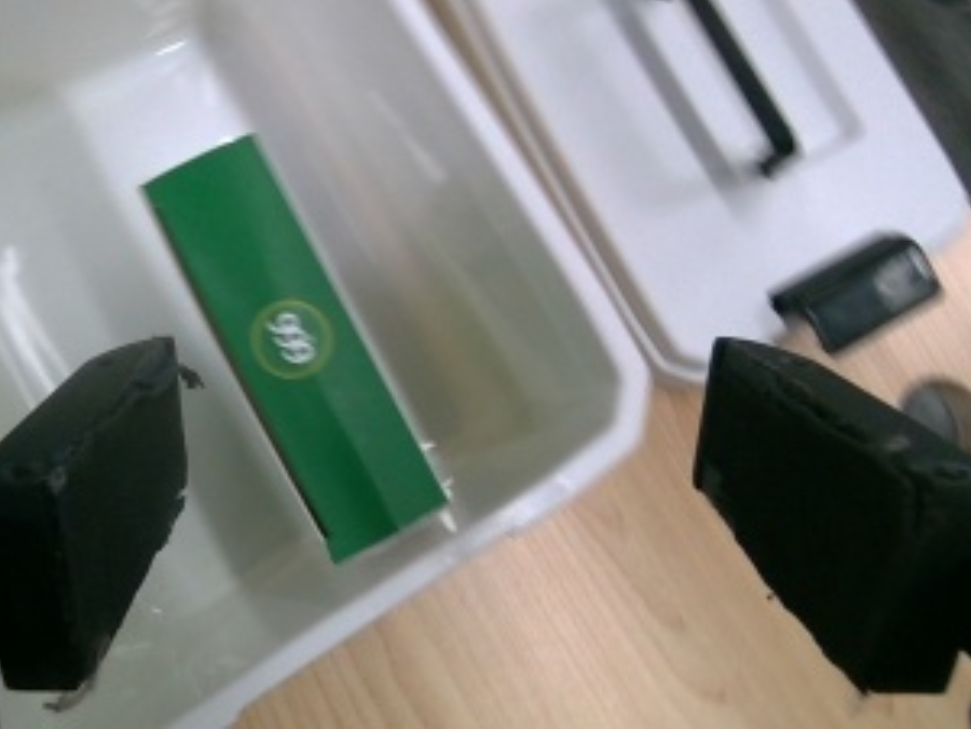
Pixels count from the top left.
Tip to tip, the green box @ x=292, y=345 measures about 3.5 in.
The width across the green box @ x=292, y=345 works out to 1.0 in.
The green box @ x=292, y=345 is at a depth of 5.8 in.
